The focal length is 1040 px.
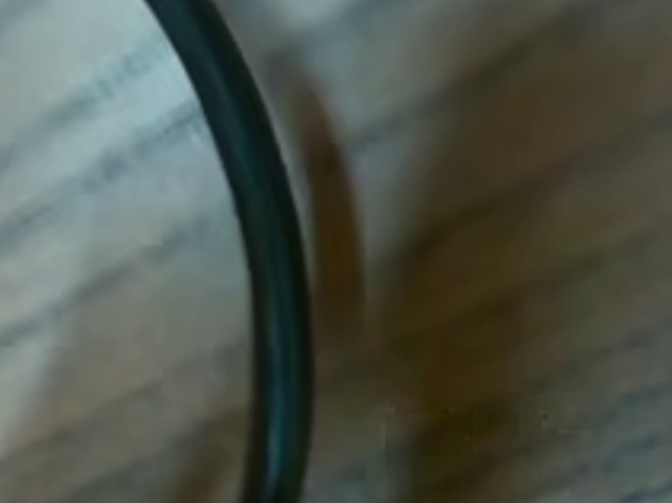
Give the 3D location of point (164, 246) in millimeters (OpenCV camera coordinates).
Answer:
(-18, 0, 107)

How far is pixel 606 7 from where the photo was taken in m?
0.10

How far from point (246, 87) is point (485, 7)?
23 millimetres

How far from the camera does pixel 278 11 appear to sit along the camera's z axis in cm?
10.2

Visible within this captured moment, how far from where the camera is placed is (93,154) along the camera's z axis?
4.16 inches

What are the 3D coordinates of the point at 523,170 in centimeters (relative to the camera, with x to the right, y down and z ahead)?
(1.7, -0.8, 10.4)

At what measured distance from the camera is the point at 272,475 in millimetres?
111

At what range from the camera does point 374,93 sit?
103 millimetres

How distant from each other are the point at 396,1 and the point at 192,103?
0.02 metres

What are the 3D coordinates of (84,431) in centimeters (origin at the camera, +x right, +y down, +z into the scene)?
(-2.8, 2.0, 11.1)

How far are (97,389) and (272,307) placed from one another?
0.86 inches

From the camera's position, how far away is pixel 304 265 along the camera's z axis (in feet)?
0.35

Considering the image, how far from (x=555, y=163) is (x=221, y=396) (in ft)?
0.13

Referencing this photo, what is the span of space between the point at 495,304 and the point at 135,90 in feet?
0.14

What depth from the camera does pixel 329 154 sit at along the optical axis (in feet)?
0.34

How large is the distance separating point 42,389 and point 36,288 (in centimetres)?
1.2

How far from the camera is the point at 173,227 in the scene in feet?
0.35

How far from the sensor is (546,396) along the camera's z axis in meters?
0.11
